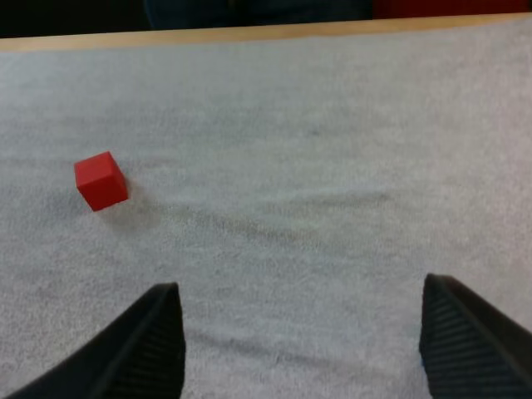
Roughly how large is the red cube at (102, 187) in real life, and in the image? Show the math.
Actual size: about 5.4 cm
Endpoints: (91, 157), (109, 206)
Size in pixels = sqrt((109 - 91)^2 + (206 - 157)^2) = 52 px
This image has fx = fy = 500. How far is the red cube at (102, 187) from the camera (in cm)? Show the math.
Distance = focal length * actual size / size in pixels = 500 * 5.4 / 52 = 51.9 cm
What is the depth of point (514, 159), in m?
0.480
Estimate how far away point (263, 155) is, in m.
0.551
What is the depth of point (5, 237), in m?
0.540
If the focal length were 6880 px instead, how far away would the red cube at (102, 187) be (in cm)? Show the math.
Distance = focal length * actual size / size in pixels = 6880 * 5.4 / 52 = 714.5 cm
